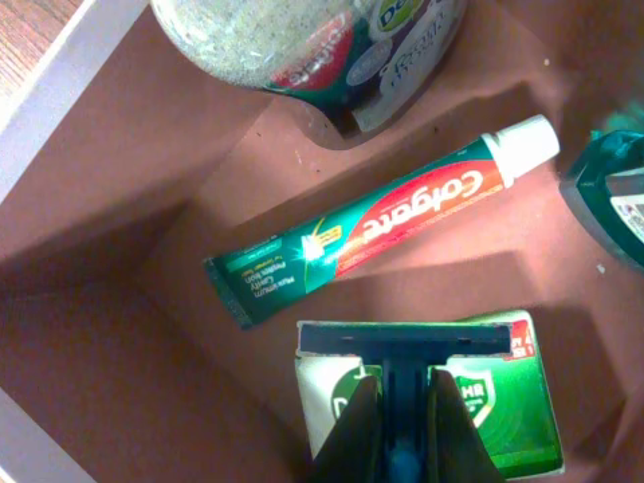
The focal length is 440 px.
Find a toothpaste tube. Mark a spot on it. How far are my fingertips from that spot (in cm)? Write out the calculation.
Where the fingertips would meet: at (387, 399), depth ≈ 9.5 cm
Toothpaste tube: at (264, 275), depth ≈ 17.5 cm
Forward = object depth − fingertip depth = 17.5 − 9.5 = 8.0 cm
Right of the fingertips ≈ -4.9 cm
Down from the fingertips ≈ -2.0 cm
Straight-line distance = √(forward² + right² + down²) = √(8.0² + (-4.9)² + (-2.0)²) = 9.6 cm
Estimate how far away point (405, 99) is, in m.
0.157
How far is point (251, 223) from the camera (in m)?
0.186
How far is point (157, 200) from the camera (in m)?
0.168
